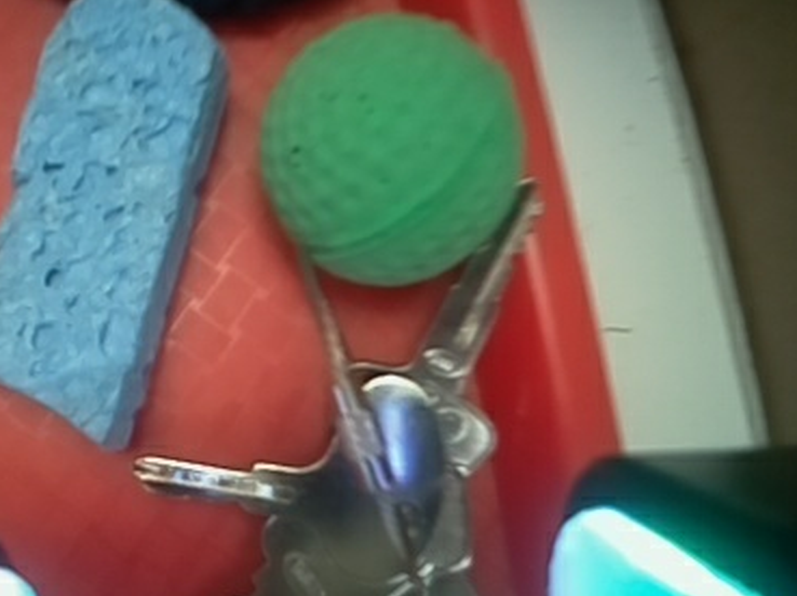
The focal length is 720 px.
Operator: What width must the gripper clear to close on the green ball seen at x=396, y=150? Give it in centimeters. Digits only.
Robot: 3.8
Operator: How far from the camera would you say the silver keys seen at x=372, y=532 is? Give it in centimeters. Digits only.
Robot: 11.8
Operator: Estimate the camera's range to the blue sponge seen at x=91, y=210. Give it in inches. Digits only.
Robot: 4.1
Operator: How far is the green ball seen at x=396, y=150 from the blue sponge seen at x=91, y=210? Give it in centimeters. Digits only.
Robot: 4.5
